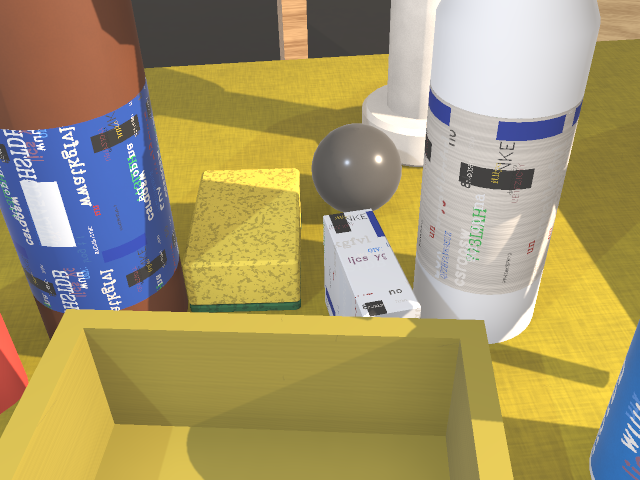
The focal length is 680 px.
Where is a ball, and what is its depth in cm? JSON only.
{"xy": [356, 168], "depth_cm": 47.1}
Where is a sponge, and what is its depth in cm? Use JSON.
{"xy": [245, 242], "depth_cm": 42.5}
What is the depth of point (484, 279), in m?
0.377
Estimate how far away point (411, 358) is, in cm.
31.9
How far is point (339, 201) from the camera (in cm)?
48.7
